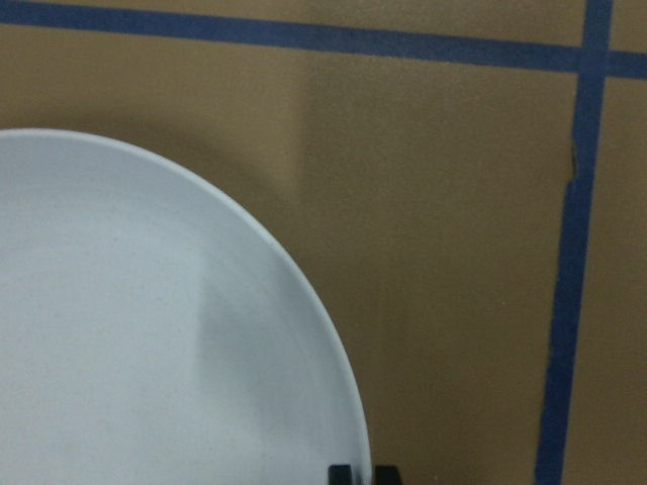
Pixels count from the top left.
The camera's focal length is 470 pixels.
Check whether the distance from the camera to pixel (619, 181) is below 9.5cm.
A. Yes
B. No
B

What depth would a depth sensor at the camera report for pixel (192, 89)?
A. 4.9cm
B. 9.5cm
C. 2.6cm
D. 18.2cm
D

I'd like the distance from the camera to pixel (57, 447).
A. 9.9cm
B. 18.0cm
B

Compute the depth of pixel (202, 455) in camera coordinates.
A. 9.4cm
B. 17.6cm
B

Estimate the camera's range to pixel (140, 127).
A. 18.3cm
B. 33.9cm
A

How far back from the lens is pixel (100, 97)?
A. 27.7cm
B. 62.4cm
C. 41.6cm
D. 18.4cm
D

I'd like the distance from the camera to pixel (360, 83).
A. 17.8cm
B. 8.2cm
C. 38.6cm
A

